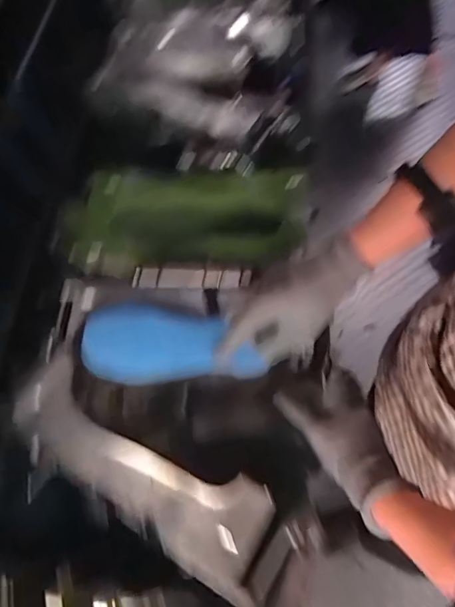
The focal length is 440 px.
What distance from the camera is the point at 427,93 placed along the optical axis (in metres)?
2.084

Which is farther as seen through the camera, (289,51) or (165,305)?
(289,51)

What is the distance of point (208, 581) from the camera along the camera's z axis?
451mm

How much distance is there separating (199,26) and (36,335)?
2.414 ft

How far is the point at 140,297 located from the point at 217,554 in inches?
12.53

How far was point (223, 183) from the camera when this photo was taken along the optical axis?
2.321 feet

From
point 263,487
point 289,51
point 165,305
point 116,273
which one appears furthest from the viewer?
point 289,51

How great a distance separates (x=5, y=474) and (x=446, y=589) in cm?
53.2

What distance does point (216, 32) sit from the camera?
966 millimetres

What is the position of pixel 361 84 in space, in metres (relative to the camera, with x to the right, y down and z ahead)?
(0.624, -1.017, 2.034)

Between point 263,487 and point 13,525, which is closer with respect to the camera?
point 263,487

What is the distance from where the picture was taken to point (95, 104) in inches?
34.31

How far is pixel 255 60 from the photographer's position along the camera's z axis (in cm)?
85.4

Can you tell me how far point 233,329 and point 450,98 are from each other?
2.236 metres

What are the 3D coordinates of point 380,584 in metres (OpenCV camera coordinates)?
(0.420, 0.768, 1.197)

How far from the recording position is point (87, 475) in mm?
498

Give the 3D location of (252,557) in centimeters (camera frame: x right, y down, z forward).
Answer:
(2.6, 26.4, 45.5)

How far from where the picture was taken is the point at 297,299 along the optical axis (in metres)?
0.472

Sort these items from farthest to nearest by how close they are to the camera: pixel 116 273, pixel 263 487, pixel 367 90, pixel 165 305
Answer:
pixel 367 90 > pixel 116 273 > pixel 165 305 > pixel 263 487

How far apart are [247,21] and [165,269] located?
636mm

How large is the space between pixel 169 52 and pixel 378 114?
1437mm

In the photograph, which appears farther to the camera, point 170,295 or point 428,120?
point 428,120

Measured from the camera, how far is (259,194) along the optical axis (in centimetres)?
69.2
